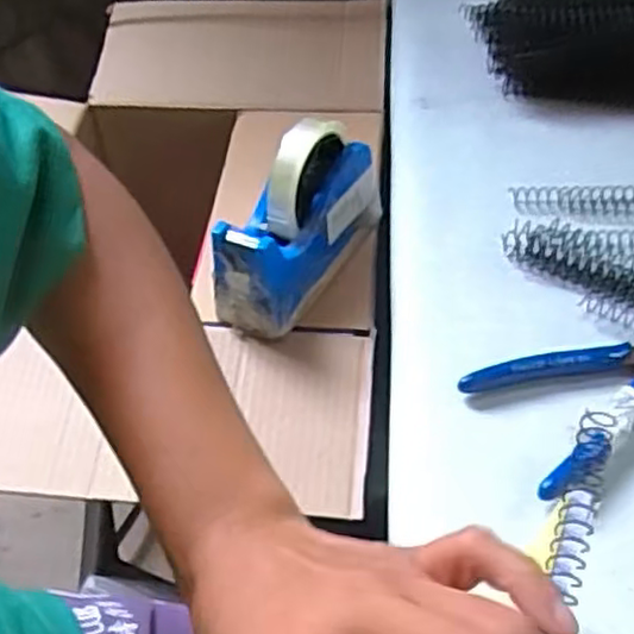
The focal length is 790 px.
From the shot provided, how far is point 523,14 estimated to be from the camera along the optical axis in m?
0.547

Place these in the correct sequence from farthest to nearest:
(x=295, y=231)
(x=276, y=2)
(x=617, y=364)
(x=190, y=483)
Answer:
1. (x=276, y=2)
2. (x=295, y=231)
3. (x=617, y=364)
4. (x=190, y=483)

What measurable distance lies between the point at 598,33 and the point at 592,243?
188mm

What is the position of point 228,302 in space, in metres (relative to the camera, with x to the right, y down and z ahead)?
(-0.065, -0.011, 0.573)

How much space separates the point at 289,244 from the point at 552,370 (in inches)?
9.66

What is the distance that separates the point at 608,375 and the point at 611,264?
77 mm

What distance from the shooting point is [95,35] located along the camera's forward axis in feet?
4.079

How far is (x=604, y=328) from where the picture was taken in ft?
1.388

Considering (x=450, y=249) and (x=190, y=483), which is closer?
(x=190, y=483)

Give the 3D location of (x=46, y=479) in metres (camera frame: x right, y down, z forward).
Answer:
(-0.186, 0.111, 0.534)

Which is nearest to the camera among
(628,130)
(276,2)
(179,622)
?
(179,622)

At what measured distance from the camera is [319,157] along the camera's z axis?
0.569 metres

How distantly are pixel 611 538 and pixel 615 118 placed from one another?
314 millimetres

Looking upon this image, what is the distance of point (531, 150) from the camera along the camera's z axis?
1.705 ft

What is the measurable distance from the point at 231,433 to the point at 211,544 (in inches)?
1.87

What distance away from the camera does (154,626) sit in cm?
44.8

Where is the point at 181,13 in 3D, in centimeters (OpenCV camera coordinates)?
(-14.6, -32.5, 82.9)

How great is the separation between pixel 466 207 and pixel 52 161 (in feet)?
0.851

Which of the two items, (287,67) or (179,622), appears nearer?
(179,622)

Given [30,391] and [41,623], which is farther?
[30,391]

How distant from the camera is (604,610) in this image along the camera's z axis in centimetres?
32.2

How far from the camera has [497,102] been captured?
1.841 feet

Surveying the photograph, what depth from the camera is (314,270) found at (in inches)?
23.68
